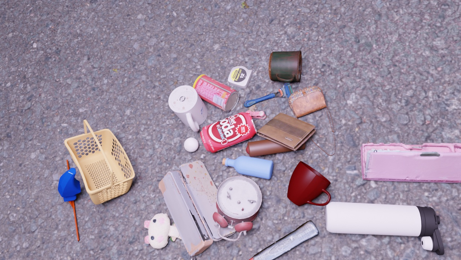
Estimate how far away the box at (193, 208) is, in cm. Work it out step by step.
Edge pixels: (168, 171), (204, 250)
True size across the line of sight ≈ 22.2 cm
Apparent size = √((204 - 168)² + (250 - 171)²) = 87 px
Focal length ≈ 330 px
Depth = focal length × true size / apparent size = 330 × 22.2 / 87 = 84.2 cm
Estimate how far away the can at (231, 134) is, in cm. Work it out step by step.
Edge pixels: (202, 142), (253, 122)
True size across the line of sight ≈ 14.7 cm
Apparent size = √((253 - 202)² + (142 - 122)²) = 55 px
Depth = focal length × true size / apparent size = 330 × 14.7 / 55 = 88.2 cm
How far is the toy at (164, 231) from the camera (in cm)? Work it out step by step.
Edge pixels: (144, 243), (176, 227)
True size across the line of sight ≈ 9.0 cm
Apparent size = √((176 - 144)² + (243 - 227)²) = 36 px
Depth = focal length × true size / apparent size = 330 × 9.0 / 36 = 82.5 cm
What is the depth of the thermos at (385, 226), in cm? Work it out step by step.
Edge pixels: (326, 209), (439, 232)
True size across the line of sight ≈ 25.3 cm
Apparent size = √((439 - 326)² + (232 - 209)²) = 115 px
Depth = focal length × true size / apparent size = 330 × 25.3 / 115 = 72.6 cm
